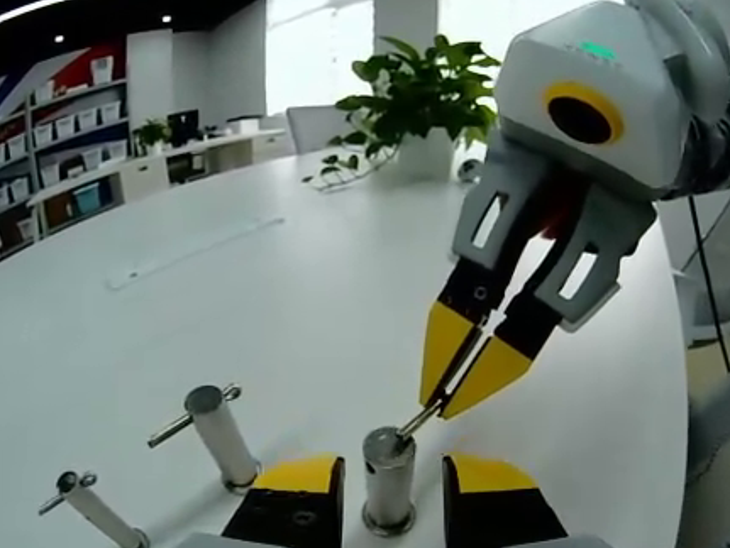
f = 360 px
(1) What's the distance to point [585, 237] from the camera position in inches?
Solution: 5
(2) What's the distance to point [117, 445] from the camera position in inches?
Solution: 7
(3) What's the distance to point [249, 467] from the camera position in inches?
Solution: 6
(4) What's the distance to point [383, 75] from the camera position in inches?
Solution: 30
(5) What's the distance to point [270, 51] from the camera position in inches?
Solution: 143
